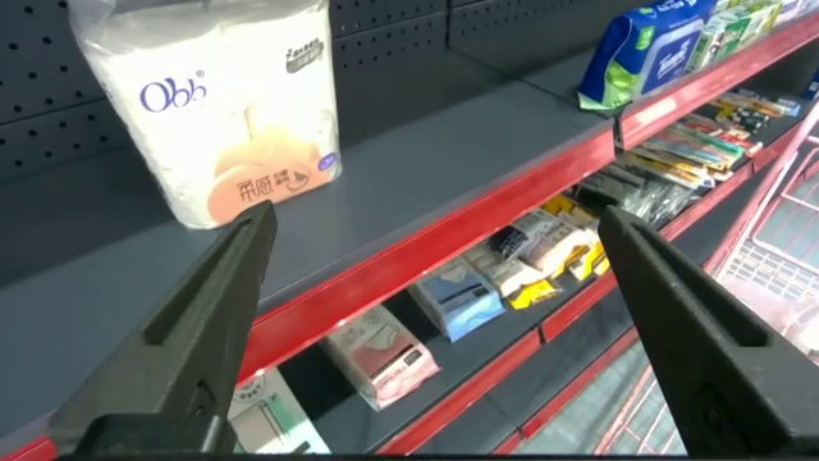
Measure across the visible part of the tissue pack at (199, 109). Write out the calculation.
Actual size ≈ 15.5 cm
Edge pixels: (119, 116), (335, 98)
Size in the image = sqrt((335 - 119)^2 + (116 - 98)^2) = 217 px
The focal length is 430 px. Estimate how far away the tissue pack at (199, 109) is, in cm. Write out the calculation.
Distance = focal length * actual size / size in the image = 430 * 15.5 / 217 = 30.7 cm
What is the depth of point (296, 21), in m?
0.304
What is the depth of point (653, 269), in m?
0.108
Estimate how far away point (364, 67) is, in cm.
60.1
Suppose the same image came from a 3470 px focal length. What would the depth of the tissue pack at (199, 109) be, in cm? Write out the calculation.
Distance = focal length * actual size / size in the image = 3470 * 15.5 / 217 = 247.9 cm
